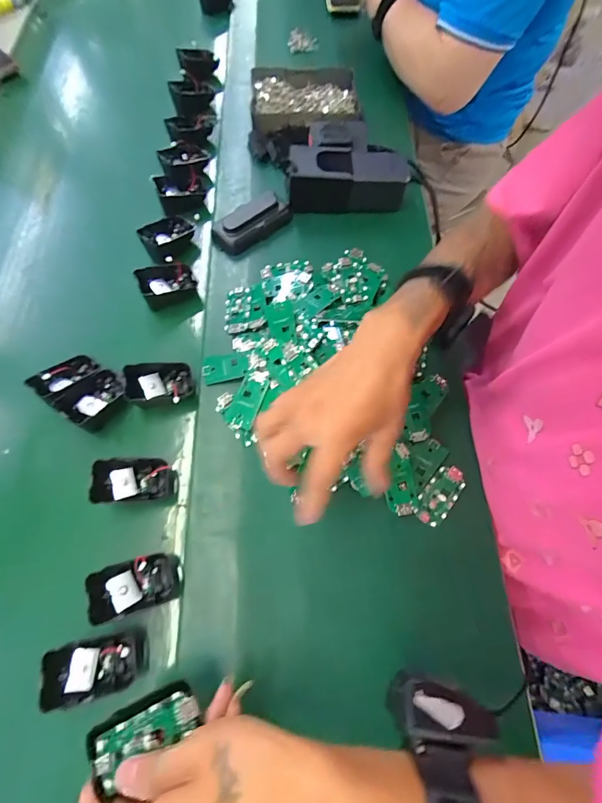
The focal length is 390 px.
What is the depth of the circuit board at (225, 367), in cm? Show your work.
Opposite edges: (201, 372), (248, 364)
Actual span ≈ 5.4 cm
Span in the image = √((248 - 201)² + (372 - 364)²) = 48 px
Depth = focal length × actual span / span in the image = 390 × 5.4 / 48 = 43.9 cm
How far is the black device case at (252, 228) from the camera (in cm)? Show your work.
Opposite edges: (218, 246), (285, 202)
Actual span ≈ 10.5 cm
Span in the image = √((285 - 218)² + (246 - 202)²) = 80 px
Depth = focal length × actual span / span in the image = 390 × 10.5 / 80 = 51.2 cm
